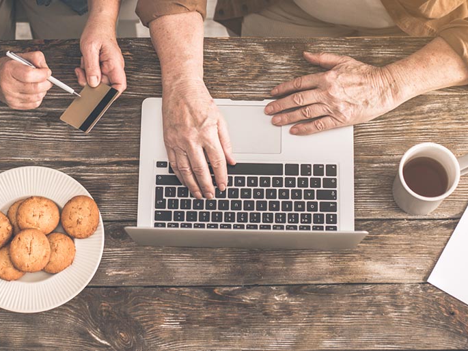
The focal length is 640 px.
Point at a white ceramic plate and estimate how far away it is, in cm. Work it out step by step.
Location: (37, 281)
Opposite edges: (14, 169), (37, 311)
Span in pixels = √((37 − 14)² + (311 − 169)²) = 144 px
Physical span ≈ 20.6 cm
Depth = focal length × physical span ÷ span in pixels = 640 × 20.6 ÷ 144 = 91.6 cm
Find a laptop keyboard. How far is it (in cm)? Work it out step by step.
Location: (253, 199)
Opposite edges: (155, 203), (337, 195)
Span in pixels = √((337 − 155)² + (203 − 195)²) = 182 px
Physical span ≈ 26.9 cm
Depth = focal length × physical span ÷ span in pixels = 640 × 26.9 ÷ 182 = 94.6 cm
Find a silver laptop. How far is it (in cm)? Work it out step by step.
Location: (255, 192)
Opposite edges: (140, 188), (353, 188)
Span in pixels = 353 − 140 = 213 px
Physical span ≈ 31.6 cm
Depth = focal length × physical span ÷ span in pixels = 640 × 31.6 ÷ 213 = 94.9 cm
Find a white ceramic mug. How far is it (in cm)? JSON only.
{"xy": [449, 166], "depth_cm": 89.6}
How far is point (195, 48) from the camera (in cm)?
100.6
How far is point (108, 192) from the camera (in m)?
0.98
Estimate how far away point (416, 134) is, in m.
0.98
